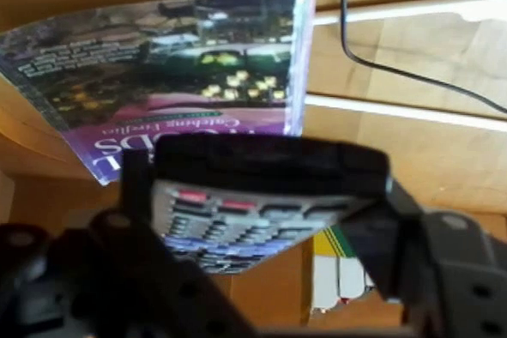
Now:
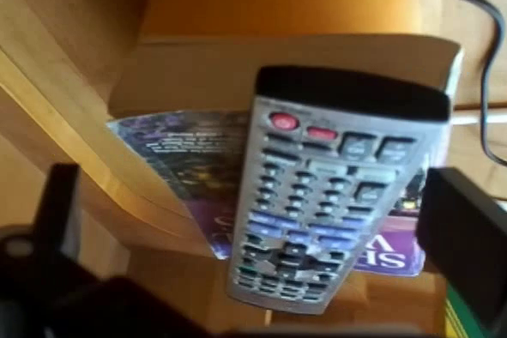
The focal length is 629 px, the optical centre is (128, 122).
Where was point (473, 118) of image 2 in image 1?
[334, 18]
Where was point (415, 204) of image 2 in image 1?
[284, 94]
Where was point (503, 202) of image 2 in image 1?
[361, 104]
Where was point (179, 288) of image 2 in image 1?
[67, 213]
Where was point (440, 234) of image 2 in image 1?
on the gripper
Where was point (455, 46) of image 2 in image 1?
out of view
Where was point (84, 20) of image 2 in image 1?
out of view
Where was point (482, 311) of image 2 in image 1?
on the gripper
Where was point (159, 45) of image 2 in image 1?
out of view
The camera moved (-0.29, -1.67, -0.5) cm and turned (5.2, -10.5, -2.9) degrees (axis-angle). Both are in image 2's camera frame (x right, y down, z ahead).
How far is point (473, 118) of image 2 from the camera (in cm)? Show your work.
In image 1: (334, 18)
Lens distortion: small
With the camera's turn undone = (334, 18) rotated by (-5.2, 10.5, 2.9) degrees = (472, 84)
Parallax in y = 84 − 118 = -34 px
Pixels from centre = 84 − 122 = -38 px
Depth = (focal length × move down − pixels from centre × move ahead) / parallax = (629 × (-1.67) − (-38) × (-0.5)) / (-34) = (-1050.43 − 19) / (-34) = -1069.43 / (-34) = 31.5 cm
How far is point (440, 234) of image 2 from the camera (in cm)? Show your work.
In image 1: it moves with the camera, so can't triangulate
Estimated depth ≈ 14.8 cm
